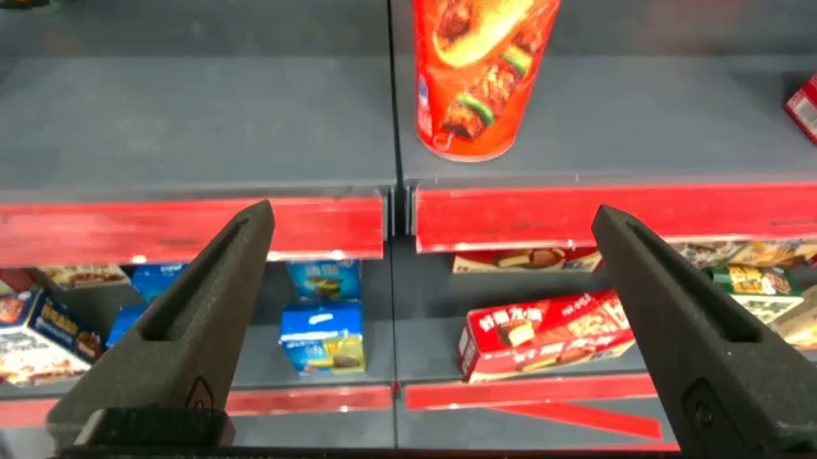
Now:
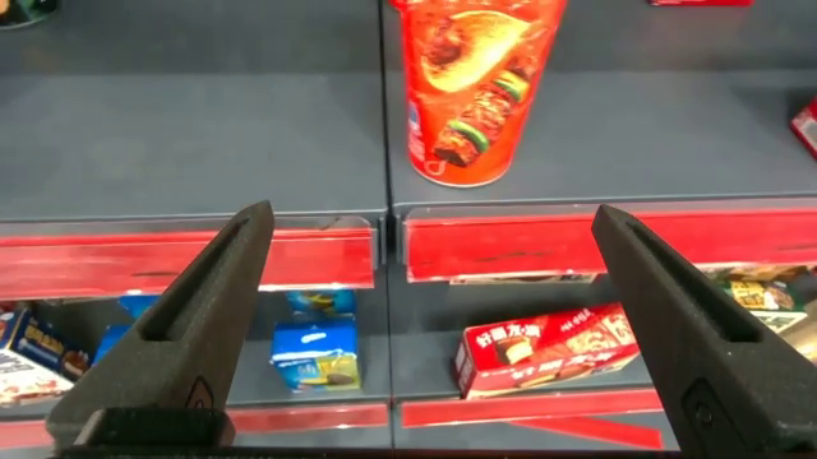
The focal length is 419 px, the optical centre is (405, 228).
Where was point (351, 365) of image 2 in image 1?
[357, 346]
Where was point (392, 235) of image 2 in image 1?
[401, 207]
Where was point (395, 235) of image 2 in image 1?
[404, 207]
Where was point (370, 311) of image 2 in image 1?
[375, 297]
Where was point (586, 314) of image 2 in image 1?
[587, 299]
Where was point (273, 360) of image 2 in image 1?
[282, 340]
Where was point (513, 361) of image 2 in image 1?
[516, 343]
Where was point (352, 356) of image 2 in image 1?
[358, 337]
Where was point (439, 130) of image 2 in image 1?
[447, 104]
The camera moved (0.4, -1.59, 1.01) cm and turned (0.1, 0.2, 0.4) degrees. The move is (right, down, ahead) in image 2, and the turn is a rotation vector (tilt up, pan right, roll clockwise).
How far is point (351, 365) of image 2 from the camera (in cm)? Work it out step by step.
Match in image 1: (357, 346)
Lens distortion: small
Without the rotation = (357, 346) rotated by (-0.1, -0.2, -0.4) degrees = (356, 347)
Shift in y = 347 - 365 = -18 px
Pixels from centre = 347 - 228 = 119 px
Depth = (focal length * move down - pixels from centre * move ahead) / shift = (419 * (-1.59) - 119 * 1.01) / (-18) = (-666.21 - 120.19) / (-18) = -786.4 / (-18) = 43.7 cm
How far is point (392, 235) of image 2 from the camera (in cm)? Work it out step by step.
Match in image 1: (401, 207)
Lens distortion: small
Without the rotation = (401, 207) rotated by (-0.1, -0.2, -0.4) degrees = (399, 208)
Shift in y = 208 - 235 = -27 px
Pixels from centre = 208 - 228 = -20 px
Depth = (focal length * move down - pixels from centre * move ahead) / shift = (419 * (-1.59) - (-20) * 1.01) / (-27) = (-666.21 - (-20.2)) / (-27) = -646.01 / (-27) = 23.9 cm
